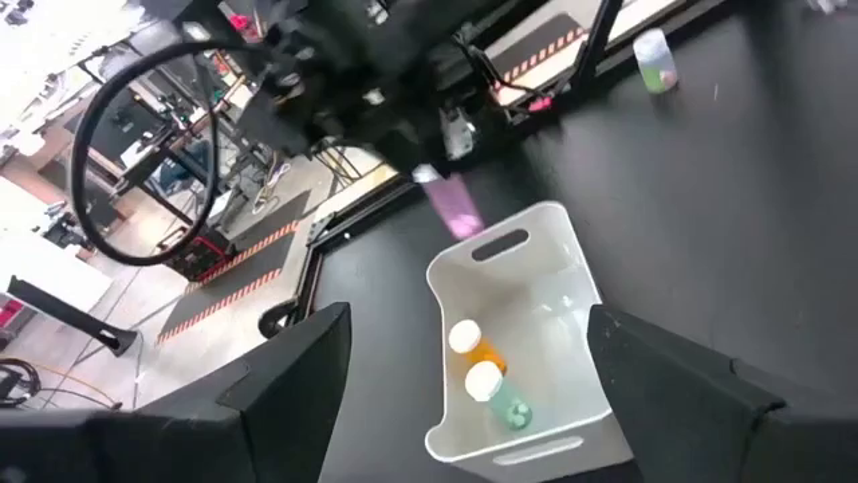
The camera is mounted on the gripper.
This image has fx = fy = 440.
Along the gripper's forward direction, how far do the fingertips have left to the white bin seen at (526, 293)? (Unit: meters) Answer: Something like 0.288 meters.
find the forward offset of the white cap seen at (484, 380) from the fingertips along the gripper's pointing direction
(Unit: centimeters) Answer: About 16.6 centimeters, forward only.
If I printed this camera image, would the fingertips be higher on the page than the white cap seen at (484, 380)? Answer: Yes.
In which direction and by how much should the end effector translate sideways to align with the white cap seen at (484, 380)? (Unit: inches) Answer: Estimate: 1.1 inches right.
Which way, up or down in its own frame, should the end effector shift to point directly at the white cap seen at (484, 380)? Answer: For pointing at the white cap seen at (484, 380), the required vertical shift in the gripper's frame is down.
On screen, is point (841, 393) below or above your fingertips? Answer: In the photo, point (841, 393) is below the fingertips.
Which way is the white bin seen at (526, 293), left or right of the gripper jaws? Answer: It's right for the white bin seen at (526, 293).
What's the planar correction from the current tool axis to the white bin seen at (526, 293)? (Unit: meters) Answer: It's 0.080 meters right and 0.133 meters down in the gripper's frame.
